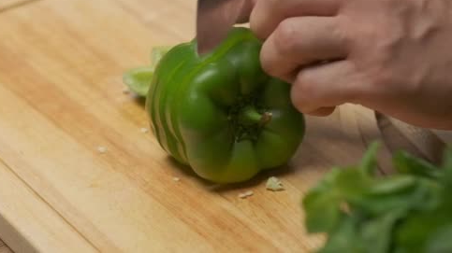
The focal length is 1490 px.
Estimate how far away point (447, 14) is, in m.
0.759
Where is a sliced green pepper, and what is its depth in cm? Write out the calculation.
Location: (223, 109)
Opposite edges: (157, 64), (290, 156)
Span in pixels = sqrt((290 - 157)^2 + (156 - 64)^2) = 162 px
True span: about 8.8 cm
Distance from the camera = focal length * true span / span in pixels = 1490 * 8.8 / 162 = 80.9 cm
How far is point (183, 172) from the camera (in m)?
0.841
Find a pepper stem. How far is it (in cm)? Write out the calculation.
Location: (254, 117)
Opposite edges: (239, 115), (271, 118)
Span in pixels = sqrt((271 - 239)^2 + (118 - 115)^2) = 32 px
True span: about 1.8 cm
Distance from the camera = focal length * true span / span in pixels = 1490 * 1.8 / 32 = 83.8 cm
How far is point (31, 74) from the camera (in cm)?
92.4
